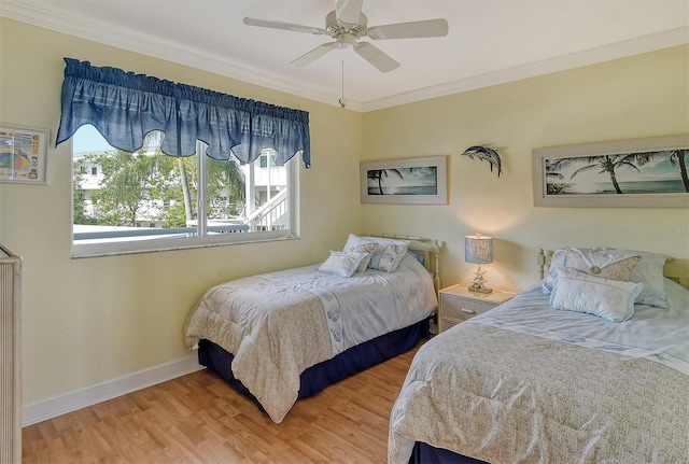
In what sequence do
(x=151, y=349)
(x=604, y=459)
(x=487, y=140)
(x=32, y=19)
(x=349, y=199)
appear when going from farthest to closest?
(x=349, y=199)
(x=487, y=140)
(x=151, y=349)
(x=32, y=19)
(x=604, y=459)

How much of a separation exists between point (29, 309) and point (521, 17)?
3.65 m

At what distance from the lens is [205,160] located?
10.6 ft

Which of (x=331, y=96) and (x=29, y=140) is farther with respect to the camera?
(x=331, y=96)

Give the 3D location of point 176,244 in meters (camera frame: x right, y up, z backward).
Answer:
(-1.40, -0.11, -3.04)

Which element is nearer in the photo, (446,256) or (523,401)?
(523,401)

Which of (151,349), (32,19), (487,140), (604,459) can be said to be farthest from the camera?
(487,140)

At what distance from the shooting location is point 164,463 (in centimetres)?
197

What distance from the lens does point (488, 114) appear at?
3.50 meters

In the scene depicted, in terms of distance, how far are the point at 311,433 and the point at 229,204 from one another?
2.11 m

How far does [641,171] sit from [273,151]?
10.1 feet

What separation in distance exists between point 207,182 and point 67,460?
212 centimetres

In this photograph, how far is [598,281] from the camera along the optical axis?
2.29 meters

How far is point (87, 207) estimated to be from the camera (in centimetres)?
266

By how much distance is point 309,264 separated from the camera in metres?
4.02

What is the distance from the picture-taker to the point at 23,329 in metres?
2.28

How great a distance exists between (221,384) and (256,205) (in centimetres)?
170

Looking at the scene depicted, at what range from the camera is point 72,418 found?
238 cm

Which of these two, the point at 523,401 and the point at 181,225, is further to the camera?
the point at 181,225

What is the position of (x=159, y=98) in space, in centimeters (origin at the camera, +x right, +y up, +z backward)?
(-140, 101, -278)

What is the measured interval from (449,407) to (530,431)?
1.04ft

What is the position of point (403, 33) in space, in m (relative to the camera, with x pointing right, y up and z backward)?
(0.32, 1.08, -2.00)

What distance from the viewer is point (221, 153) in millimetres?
3170
